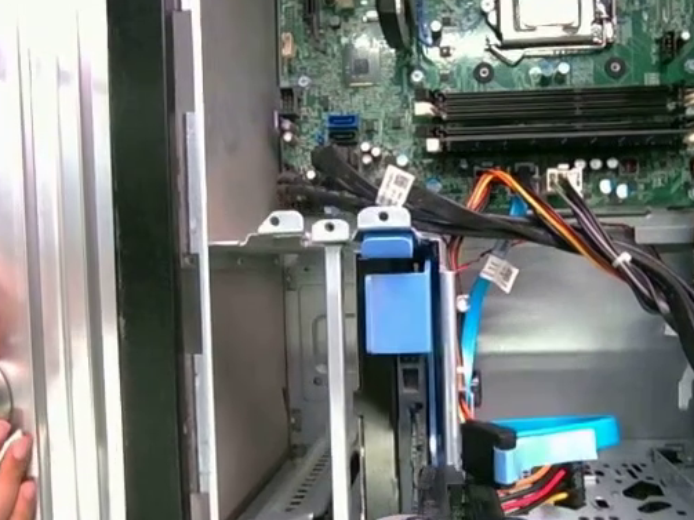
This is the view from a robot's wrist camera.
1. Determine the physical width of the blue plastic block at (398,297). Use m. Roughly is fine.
The blue plastic block at (398,297): about 0.02m.
